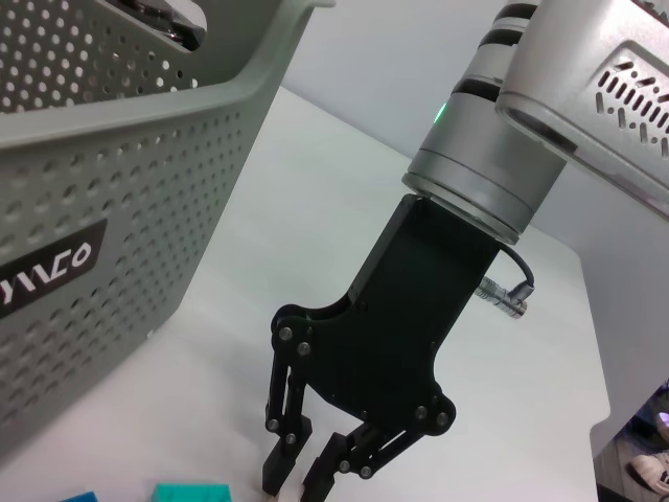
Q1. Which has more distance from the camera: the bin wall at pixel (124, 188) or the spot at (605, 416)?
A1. The spot at (605, 416), I'd say.

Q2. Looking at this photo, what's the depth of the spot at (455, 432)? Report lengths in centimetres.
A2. Approximately 40 centimetres.

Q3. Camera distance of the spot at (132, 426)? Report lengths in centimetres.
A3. The depth is 29 centimetres.

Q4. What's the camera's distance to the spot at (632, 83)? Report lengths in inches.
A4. Its depth is about 8 inches.

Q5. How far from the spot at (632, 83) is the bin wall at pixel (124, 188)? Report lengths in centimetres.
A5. Looks like 16 centimetres.

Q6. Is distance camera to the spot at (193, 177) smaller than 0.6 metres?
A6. Yep.

